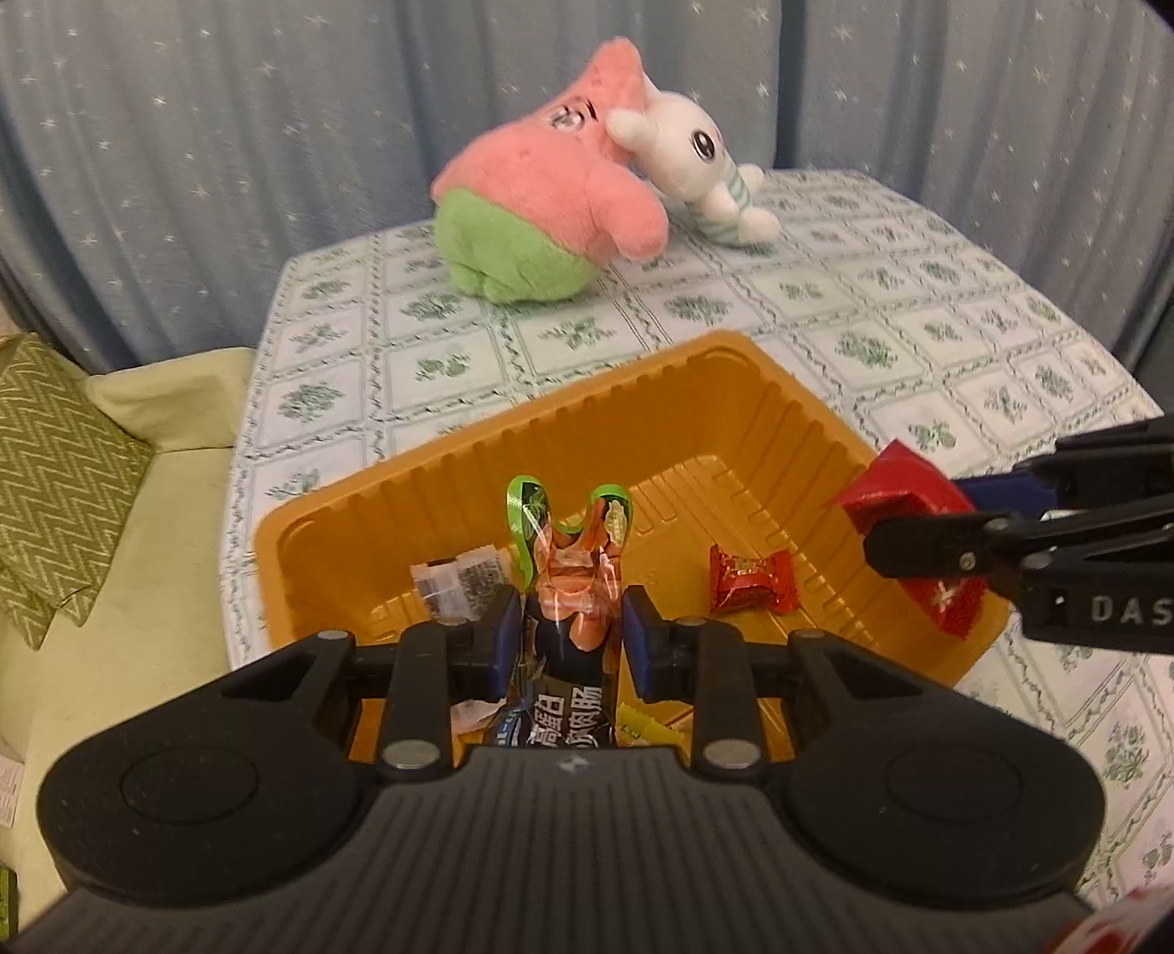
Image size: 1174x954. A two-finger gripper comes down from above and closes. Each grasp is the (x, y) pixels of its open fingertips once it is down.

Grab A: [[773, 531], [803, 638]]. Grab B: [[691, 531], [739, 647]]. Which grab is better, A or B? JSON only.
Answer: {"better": "B", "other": "slips"}

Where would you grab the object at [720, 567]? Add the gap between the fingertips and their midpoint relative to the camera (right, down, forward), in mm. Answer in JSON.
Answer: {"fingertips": [[746, 545], [759, 629]], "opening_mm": 47, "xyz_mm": [88, 59, 254]}

